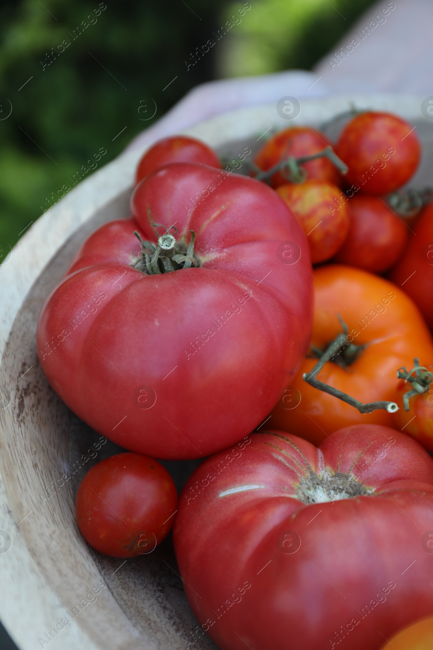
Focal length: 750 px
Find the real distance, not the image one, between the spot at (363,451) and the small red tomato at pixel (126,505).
0.076 m
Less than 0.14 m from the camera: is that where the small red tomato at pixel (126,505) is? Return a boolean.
false
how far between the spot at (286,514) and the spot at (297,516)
0.004 m
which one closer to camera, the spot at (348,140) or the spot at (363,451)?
the spot at (363,451)
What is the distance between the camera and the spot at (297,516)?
0.217 m
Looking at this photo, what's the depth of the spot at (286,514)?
0.220 m
